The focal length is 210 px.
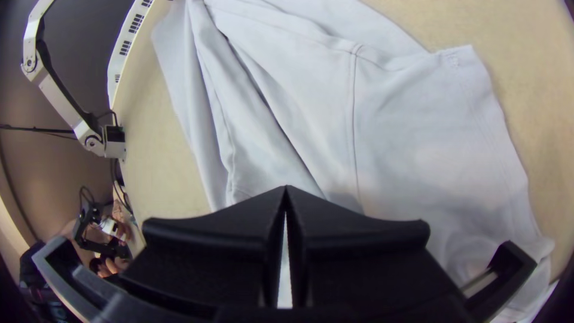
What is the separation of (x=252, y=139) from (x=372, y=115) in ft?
0.302

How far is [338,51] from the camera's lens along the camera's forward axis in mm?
120

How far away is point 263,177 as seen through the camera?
0.154 metres

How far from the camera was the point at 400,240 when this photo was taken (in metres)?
0.035

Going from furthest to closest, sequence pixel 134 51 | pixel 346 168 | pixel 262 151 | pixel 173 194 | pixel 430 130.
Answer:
pixel 134 51, pixel 173 194, pixel 262 151, pixel 346 168, pixel 430 130

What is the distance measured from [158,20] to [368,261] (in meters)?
0.533

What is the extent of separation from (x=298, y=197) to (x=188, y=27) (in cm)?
26.9

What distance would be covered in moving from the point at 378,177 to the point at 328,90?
6.1 cm

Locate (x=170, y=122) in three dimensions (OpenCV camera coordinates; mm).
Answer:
(-164, -20, 255)

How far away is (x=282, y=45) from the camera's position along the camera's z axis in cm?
14.5

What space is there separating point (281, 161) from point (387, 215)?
81mm

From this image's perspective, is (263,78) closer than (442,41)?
No

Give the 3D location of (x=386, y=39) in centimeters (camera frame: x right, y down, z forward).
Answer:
(6.8, -6.7, 11.8)

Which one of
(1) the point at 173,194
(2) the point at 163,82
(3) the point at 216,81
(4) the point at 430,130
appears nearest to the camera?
(4) the point at 430,130

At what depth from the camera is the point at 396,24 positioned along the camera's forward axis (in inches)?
4.47

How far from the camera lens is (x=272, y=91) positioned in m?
0.152

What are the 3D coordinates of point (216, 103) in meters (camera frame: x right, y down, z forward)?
(-0.067, -0.032, 0.185)

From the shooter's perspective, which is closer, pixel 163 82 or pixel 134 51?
pixel 163 82

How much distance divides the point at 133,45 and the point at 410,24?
0.698m

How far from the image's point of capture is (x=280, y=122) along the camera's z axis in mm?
147

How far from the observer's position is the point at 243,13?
17.3cm

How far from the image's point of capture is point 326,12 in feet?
0.461

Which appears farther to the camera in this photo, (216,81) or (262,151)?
(216,81)
